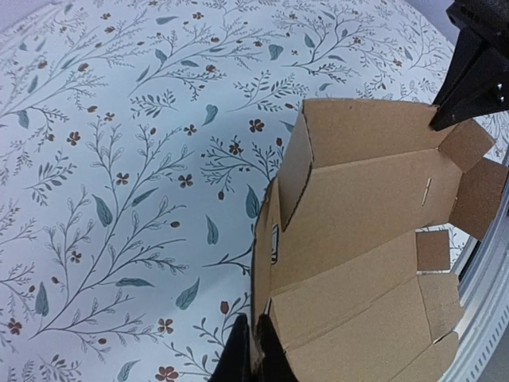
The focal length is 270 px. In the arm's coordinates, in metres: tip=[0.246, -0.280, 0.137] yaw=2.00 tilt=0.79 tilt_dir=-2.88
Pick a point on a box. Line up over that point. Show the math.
Box: at (351, 290)
Where the gripper would land: (253, 327)
Offset right in the picture ≈ 0.103 m
Offset up in the picture ≈ 0.006 m
Picture right, in the arm's axes = (cos(yaw), sin(yaw)) = (cos(2.00), sin(2.00)) = (-0.416, 0.909)
Picture up, in the arm's axes = (-sin(yaw), cos(yaw)) = (-0.909, -0.416)
Move = offset right × picture right + offset up × picture up = 0.103 × (-0.416, 0.909) + 0.006 × (-0.909, -0.416) = (-0.048, 0.091) m
New position = tip + move = (0.246, -0.280) + (-0.048, 0.091) = (0.198, -0.189) m
Length of the move = √((-0.048)² + 0.091²) = 0.103 m
Lined up to begin with (within 0.02 m)? 0.103 ≥ 0.02, so no
